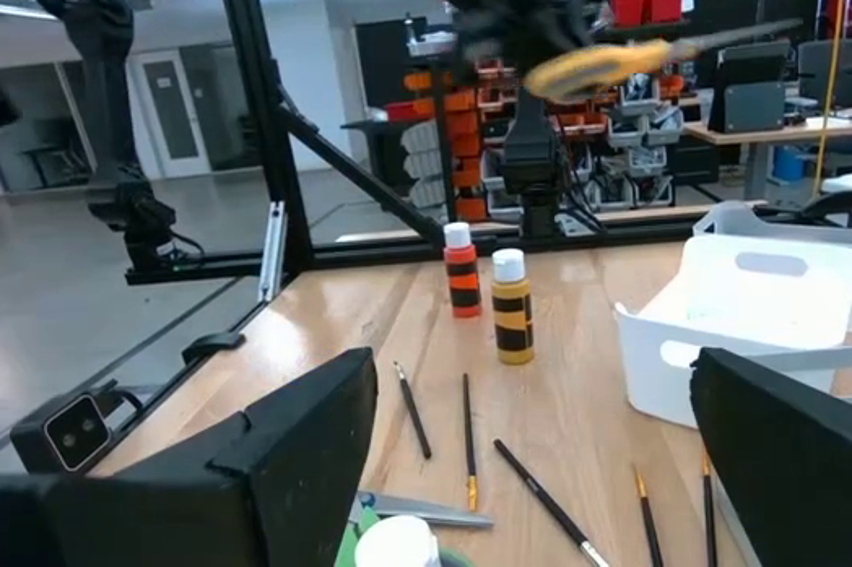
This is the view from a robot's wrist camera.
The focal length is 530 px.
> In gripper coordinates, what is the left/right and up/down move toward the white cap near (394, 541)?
left: 4.3 centimeters, then down: 10.0 centimeters
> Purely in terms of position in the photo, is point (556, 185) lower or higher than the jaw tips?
higher
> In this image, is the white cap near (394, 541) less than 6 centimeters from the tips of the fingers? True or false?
false
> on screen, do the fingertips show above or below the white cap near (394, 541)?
above
